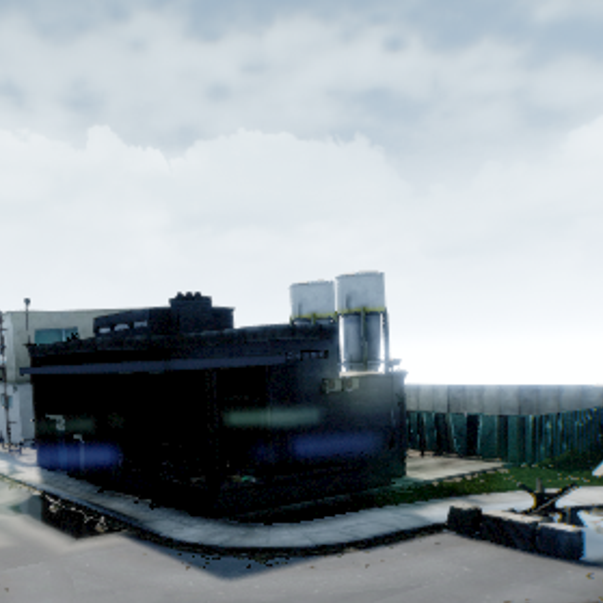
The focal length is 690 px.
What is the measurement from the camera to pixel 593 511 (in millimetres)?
26035

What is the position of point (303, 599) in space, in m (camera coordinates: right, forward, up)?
(0.09, 16.48, -7.45)

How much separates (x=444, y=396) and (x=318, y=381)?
19875 mm

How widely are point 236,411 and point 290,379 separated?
798 cm

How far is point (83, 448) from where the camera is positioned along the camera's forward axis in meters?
33.4

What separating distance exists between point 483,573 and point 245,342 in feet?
46.1

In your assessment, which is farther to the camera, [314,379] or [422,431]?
[422,431]

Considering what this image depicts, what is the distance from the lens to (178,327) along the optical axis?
34.5 metres

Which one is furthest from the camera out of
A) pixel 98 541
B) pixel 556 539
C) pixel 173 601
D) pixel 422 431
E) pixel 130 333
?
pixel 422 431

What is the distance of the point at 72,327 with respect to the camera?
50522mm

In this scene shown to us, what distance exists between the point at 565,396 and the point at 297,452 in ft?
63.8

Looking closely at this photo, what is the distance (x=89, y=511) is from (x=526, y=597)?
17.1 metres

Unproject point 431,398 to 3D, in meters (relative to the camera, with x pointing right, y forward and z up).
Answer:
(8.43, 48.20, -6.86)

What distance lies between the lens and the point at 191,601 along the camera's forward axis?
16.2 meters

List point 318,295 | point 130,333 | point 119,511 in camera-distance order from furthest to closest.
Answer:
point 318,295 → point 130,333 → point 119,511

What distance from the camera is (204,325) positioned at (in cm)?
3558

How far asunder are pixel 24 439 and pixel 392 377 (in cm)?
2666

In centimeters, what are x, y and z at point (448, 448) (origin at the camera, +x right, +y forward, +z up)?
(788, 3907, -830)

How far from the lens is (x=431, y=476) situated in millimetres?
32520

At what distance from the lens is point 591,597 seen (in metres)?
16.9

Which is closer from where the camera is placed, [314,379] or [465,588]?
[465,588]

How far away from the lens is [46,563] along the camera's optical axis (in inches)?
766
